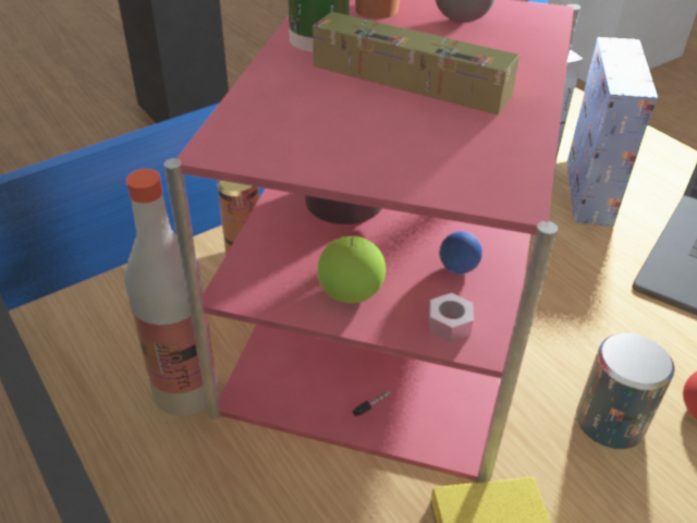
the can at (624,390) z-depth - 29.7 inches.
estimated depth of the ball at (461,252) - 28.8 inches.
the box at (416,61) to the can at (624,390) dist - 15.0 inches.
distance camera to the box at (416,61) - 26.7 inches.
